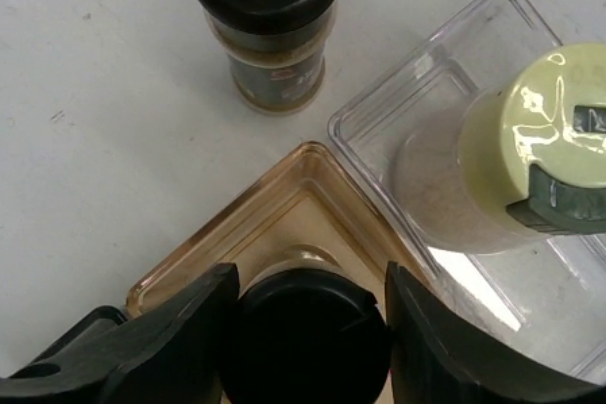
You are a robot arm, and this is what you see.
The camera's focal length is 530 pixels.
Query: Looking at this frame, how far are the fingertips from the yellow-capped bottle at (571, 146)? [inches]
Result: 3.0 inches
Query: What's the distance from the claw tips to the black-capped condiment bottle at (307, 354)? [inches]
Result: 1.2 inches
